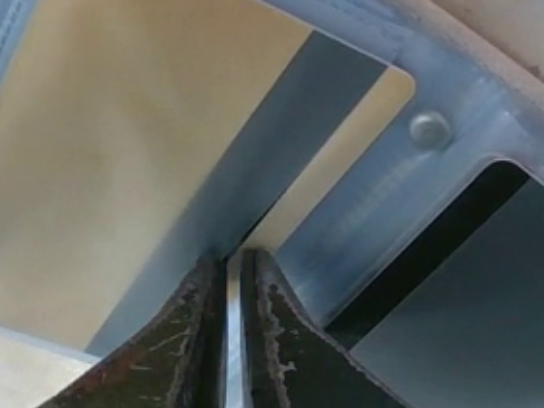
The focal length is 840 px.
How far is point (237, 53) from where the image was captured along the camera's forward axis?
12.4cm

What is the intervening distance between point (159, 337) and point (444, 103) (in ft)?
0.178

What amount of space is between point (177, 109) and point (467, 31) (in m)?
0.046

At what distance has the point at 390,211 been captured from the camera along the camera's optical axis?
13.3 cm

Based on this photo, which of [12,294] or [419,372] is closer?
[419,372]

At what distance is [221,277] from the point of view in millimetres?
136

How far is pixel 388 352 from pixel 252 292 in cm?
3.1

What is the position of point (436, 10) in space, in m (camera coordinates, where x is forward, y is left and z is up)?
(0.121, -0.024, 0.028)

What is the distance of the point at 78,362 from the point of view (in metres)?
0.186

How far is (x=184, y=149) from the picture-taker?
5.37 inches

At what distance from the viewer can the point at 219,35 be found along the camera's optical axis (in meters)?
0.123

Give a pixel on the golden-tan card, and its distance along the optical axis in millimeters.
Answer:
(113, 128), 137 millimeters

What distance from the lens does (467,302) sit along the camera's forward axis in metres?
0.131

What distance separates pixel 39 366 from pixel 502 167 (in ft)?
0.389

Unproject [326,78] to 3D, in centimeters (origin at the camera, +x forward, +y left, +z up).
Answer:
(12.4, -0.8, 1.9)

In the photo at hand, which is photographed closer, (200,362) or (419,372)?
(200,362)

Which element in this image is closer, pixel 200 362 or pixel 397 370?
pixel 200 362

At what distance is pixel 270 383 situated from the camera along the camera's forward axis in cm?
8.9
